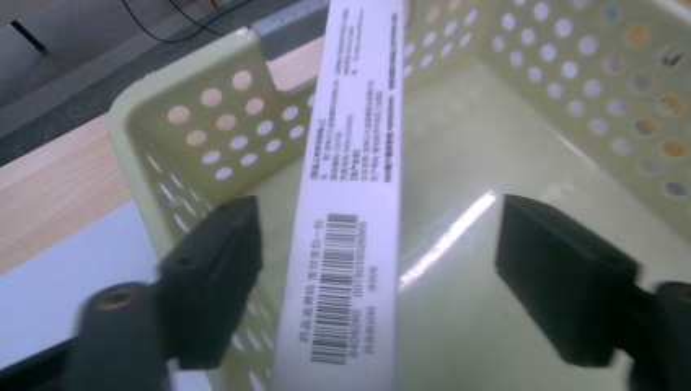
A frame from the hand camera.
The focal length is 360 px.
the barcode major axis length - 3.5cm
